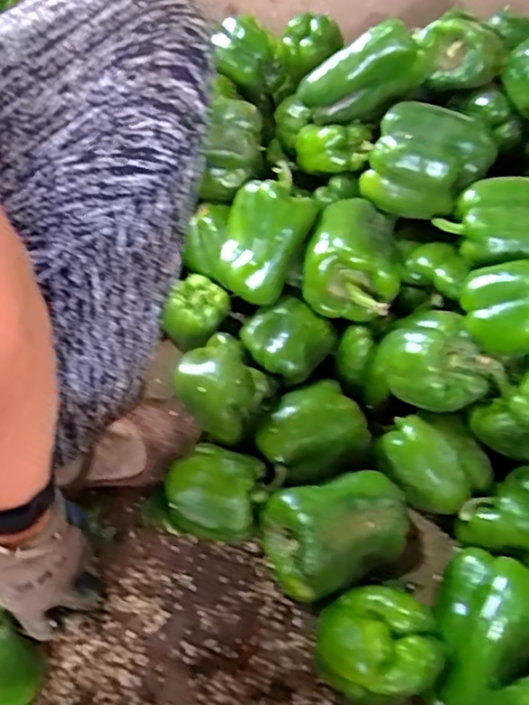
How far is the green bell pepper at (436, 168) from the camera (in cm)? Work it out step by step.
Endpoints: (381, 121), (494, 162)
Real span ≈ 12.4 cm
Span in the image = √((494 − 381)² + (162 − 121)²) = 120 px
Focal length ≈ 630 px
Depth = focal length × real span ÷ span in the image = 630 × 12.4 ÷ 120 = 65.1 cm
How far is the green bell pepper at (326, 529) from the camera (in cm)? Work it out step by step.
Endpoints: (263, 552), (409, 517)
Real span ≈ 13.3 cm
Span in the image = √((409 − 263)² + (552 − 517)²) = 150 px
Depth = focal length × real span ÷ span in the image = 630 × 13.3 ÷ 150 = 55.9 cm
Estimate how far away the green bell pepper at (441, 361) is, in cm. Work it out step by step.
Endpoints: (399, 321), (471, 405)
Real span ≈ 9.8 cm
Span in the image = √((471 − 399)² + (405 − 321)²) = 111 px
Depth = focal length × real span ÷ span in the image = 630 × 9.8 ÷ 111 = 55.6 cm
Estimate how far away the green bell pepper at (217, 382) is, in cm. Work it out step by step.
Endpoints: (184, 353), (249, 431)
Real span ≈ 10.1 cm
Span in the image = √((249 − 184)² + (431 − 353)²) = 102 px
Depth = focal length × real span ÷ span in the image = 630 × 10.1 ÷ 102 = 62.4 cm
